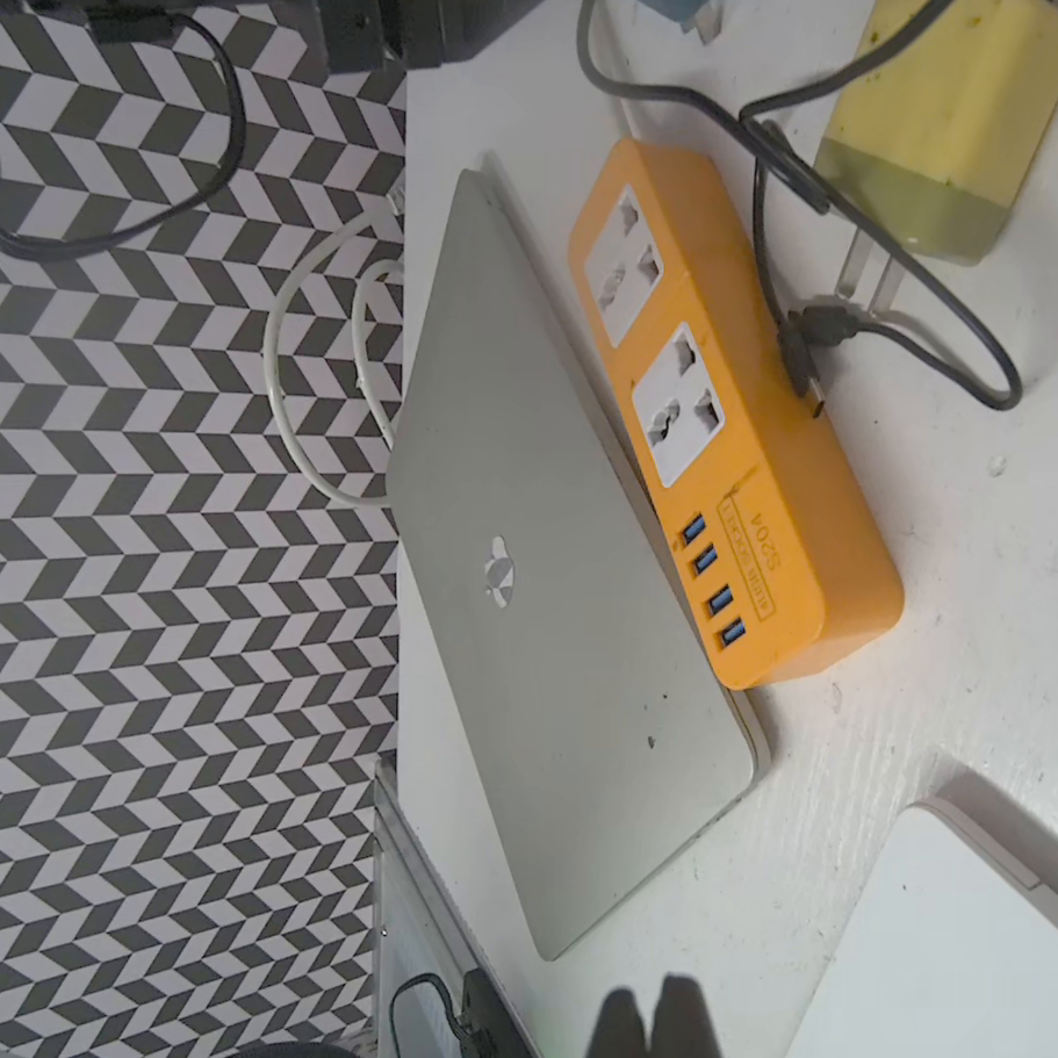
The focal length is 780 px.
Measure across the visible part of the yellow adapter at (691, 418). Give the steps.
Actual size ~ 5.3 cm
Opposite edges: (633, 444), (787, 377)
Size in the image = sqrt((787 - 633)**2 + (444 - 377)**2) = 168 px
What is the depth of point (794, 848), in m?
0.24
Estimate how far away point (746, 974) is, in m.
0.26
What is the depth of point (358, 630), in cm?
64.3
